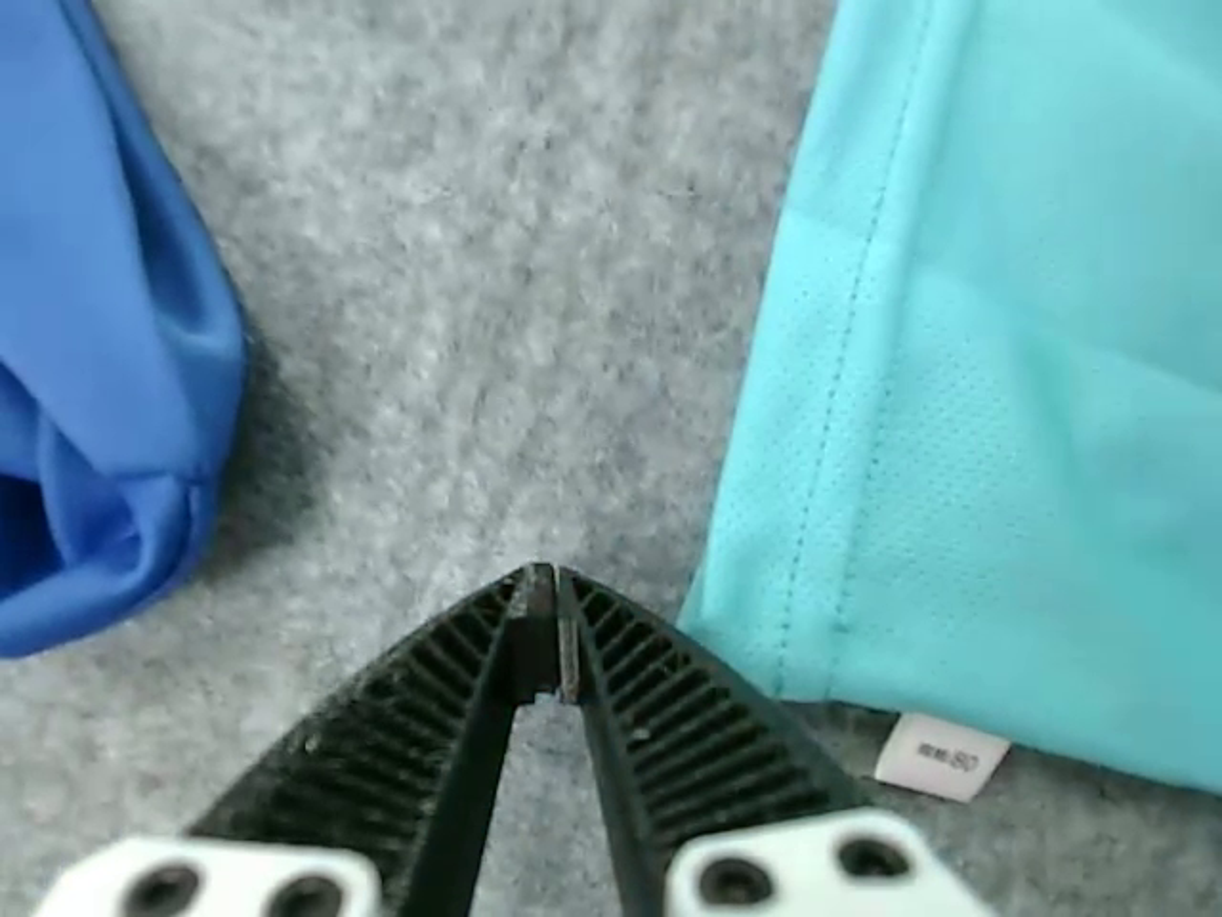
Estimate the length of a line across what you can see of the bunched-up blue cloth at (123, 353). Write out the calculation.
Real span ≈ 8.5 cm
Endpoints: (123, 73), (123, 618)
Span in the image = 618 - 73 = 545 px
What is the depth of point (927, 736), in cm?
12.3
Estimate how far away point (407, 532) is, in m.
0.14
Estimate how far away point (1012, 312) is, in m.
0.12
